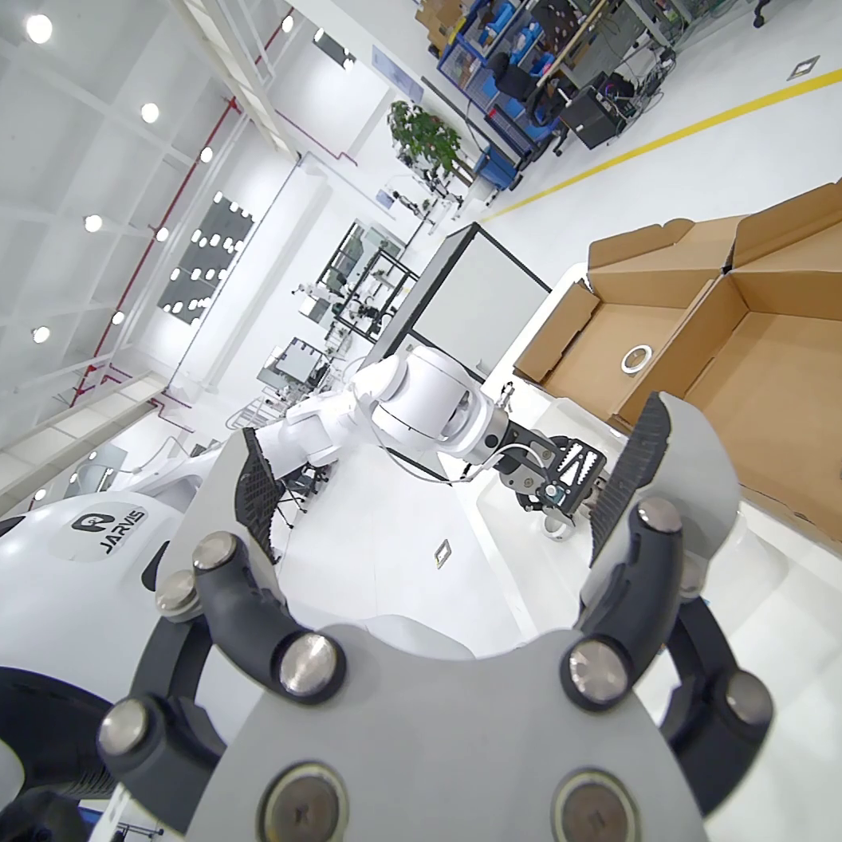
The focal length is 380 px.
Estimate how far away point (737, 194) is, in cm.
167.5
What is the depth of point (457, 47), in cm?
395.8
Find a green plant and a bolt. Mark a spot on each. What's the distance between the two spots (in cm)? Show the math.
Green plant: at (418, 130), depth ≈ 485.4 cm
Bolt: at (123, 726), depth ≈ 5.7 cm
Gap in the image plane ≈ 376.3 cm
Depth gap = 485.4 − 5.7 = 479.7 cm
Distance = √(gap in the image plane² + depth gap²) = √(376.3² + 479.7²) = 609.7 cm
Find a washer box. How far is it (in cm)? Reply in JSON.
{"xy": [648, 276], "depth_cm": 57.1}
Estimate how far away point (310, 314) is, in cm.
548.4
